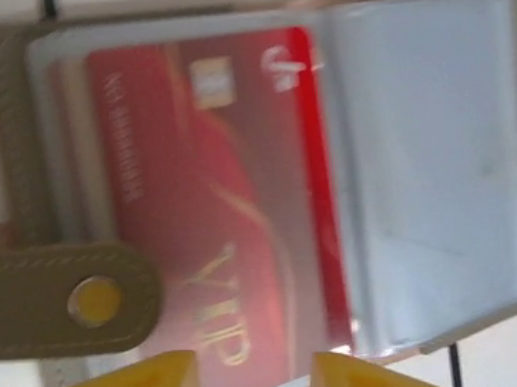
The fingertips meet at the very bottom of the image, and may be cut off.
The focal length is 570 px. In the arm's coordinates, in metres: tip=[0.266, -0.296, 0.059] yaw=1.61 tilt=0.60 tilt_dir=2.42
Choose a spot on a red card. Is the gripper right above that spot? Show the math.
Red card: pixel (221, 212)
Going straight down, the gripper lands at: (178, 314)
Error right in the picture ≈ 0.009 m
Error up in the picture ≈ 0.023 m
Picture right, in the arm's axes = (cos(yaw), sin(yaw)) = (cos(1.61), sin(1.61)) = (-0.039, 0.999)
Picture up, in the arm's axes = (-sin(yaw), cos(yaw)) = (-0.999, -0.039)
Move = error right * picture right + error up * picture up = 0.009 * (-0.039, 0.999) + 0.023 * (-0.999, -0.039) = (-0.023, 0.008) m
New position = tip + move = (0.266, -0.296) + (-0.023, 0.008) = (0.243, -0.288) m
Length of the move = sqrt((-0.023)^2 + 0.008^2) = 0.024 m
Lined up (within 0.02 m)? 0.024 >= 0.02, so no
